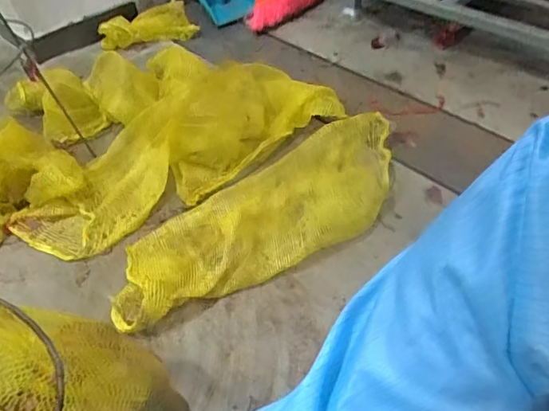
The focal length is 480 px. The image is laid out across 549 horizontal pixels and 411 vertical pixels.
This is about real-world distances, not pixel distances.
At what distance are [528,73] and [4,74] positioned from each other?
6.750 ft

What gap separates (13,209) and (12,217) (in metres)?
0.029

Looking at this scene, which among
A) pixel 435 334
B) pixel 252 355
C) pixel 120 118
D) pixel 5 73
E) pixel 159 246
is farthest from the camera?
pixel 5 73

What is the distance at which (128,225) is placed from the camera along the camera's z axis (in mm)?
1300

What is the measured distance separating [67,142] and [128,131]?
23.6 cm

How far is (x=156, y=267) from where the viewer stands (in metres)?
1.116

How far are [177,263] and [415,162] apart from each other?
0.779 meters

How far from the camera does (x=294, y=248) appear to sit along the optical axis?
1.185m

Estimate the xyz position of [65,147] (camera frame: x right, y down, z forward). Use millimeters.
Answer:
(-651, -181, 1509)

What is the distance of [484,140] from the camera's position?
1.610m

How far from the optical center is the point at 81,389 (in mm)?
567

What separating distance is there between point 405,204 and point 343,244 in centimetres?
22.9

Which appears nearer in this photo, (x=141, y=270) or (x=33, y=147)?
(x=141, y=270)

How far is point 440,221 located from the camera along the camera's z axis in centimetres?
26.7

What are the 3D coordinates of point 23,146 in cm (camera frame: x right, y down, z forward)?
(-68.2, -15.9, 131.4)

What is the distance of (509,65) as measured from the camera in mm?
1889

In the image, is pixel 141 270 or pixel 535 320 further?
pixel 141 270

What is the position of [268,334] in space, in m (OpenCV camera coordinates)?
(-0.013, 0.283, 1.057)

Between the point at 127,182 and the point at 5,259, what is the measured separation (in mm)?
364

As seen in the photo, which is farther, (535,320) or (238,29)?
(238,29)

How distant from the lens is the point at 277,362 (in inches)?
39.59

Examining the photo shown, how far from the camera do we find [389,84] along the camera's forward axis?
6.316ft

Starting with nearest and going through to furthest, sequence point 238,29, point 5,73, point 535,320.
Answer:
point 535,320, point 5,73, point 238,29
